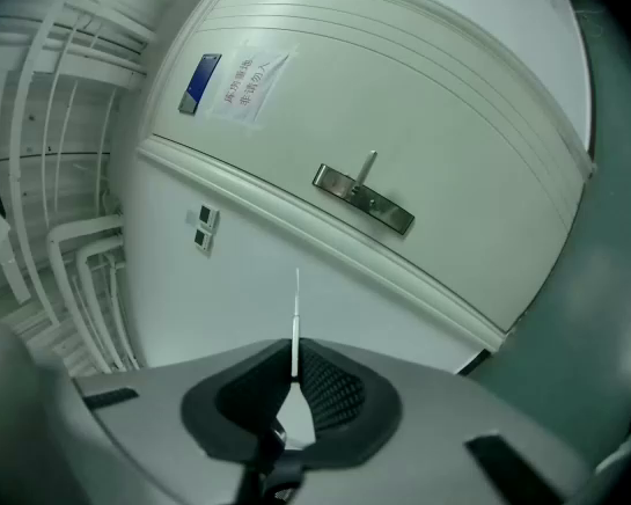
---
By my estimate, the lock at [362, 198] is 0.532 metres from the camera.
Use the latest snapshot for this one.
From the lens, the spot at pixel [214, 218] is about 0.636 metres away.
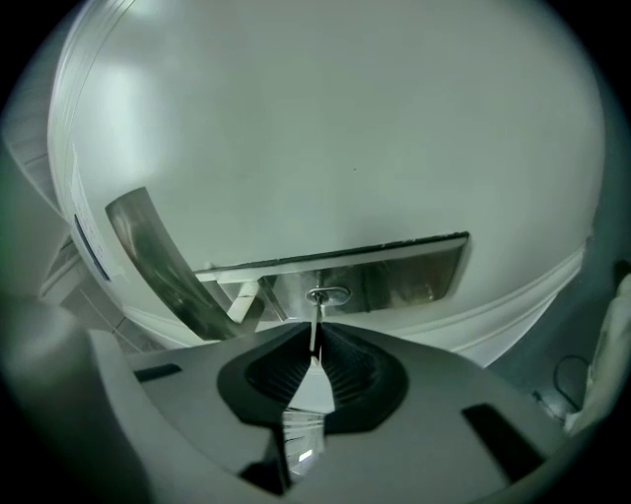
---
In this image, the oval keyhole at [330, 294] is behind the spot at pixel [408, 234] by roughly 0.025 metres.
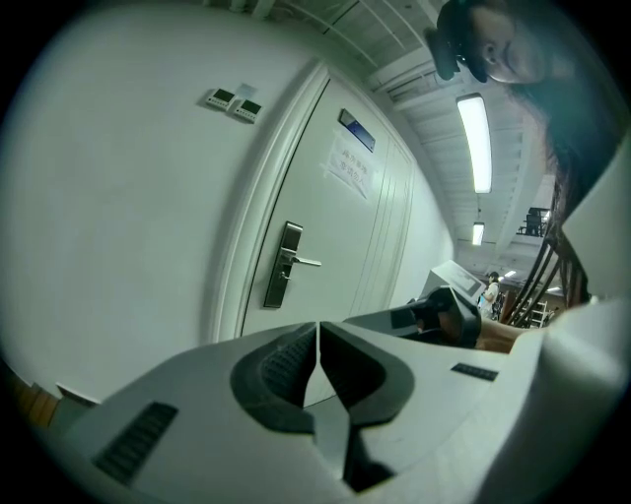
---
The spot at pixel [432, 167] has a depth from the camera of 1.433 metres.
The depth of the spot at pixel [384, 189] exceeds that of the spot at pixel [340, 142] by 0.230 metres.
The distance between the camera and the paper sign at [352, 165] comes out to 0.694 metres.
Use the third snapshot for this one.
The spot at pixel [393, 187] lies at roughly 0.922 metres from the camera.
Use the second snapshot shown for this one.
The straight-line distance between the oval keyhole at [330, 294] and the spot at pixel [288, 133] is 0.128 metres.
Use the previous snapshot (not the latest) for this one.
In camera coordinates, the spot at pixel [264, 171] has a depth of 0.092 metres.
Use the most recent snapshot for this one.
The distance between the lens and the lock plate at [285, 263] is 0.555 metres.
